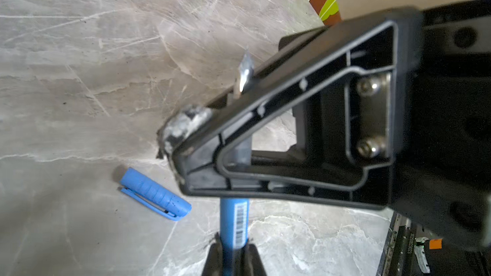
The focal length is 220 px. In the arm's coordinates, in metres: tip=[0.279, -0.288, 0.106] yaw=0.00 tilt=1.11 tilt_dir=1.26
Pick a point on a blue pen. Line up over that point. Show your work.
Blue pen: at (233, 221)
Where the gripper would land: (230, 260)
Gap right in the image: about -0.006 m
Gap up in the image: about 0.013 m
Image right, in the arm's axes = (cos(yaw), sin(yaw)) = (cos(0.00), sin(0.00)) = (1.000, 0.000)
Image up, in the arm's axes = (-sin(yaw), cos(yaw)) = (0.000, 1.000)
Move = gap right * image right + gap up * image up = -0.006 * (1.000, 0.000) + 0.013 * (0.000, 1.000) = (-0.006, 0.013) m
New position = tip + move = (0.279, -0.288) + (-0.006, 0.013) = (0.273, -0.275) m
Length of the move = sqrt((-0.006)^2 + 0.013^2) = 0.014 m
Lined up before the move (within 0.02 m)? 0.014 < 0.02, so yes
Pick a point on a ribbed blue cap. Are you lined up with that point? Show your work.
Ribbed blue cap: at (156, 192)
Where the gripper would land: (230, 260)
Gap right in the image: about -0.016 m
Gap up in the image: about 0.048 m
Image right, in the arm's axes = (cos(yaw), sin(yaw)) = (cos(0.00), sin(0.00)) = (1.000, 0.000)
Image up, in the arm's axes = (-sin(yaw), cos(yaw)) = (0.000, 1.000)
Move = gap right * image right + gap up * image up = -0.016 * (1.000, 0.000) + 0.048 * (0.000, 1.000) = (-0.016, 0.048) m
New position = tip + move = (0.279, -0.288) + (-0.016, 0.048) = (0.263, -0.240) m
Length of the move = sqrt((-0.016)^2 + 0.048^2) = 0.051 m
Lined up (within 0.02 m)? 0.051 >= 0.02, so no
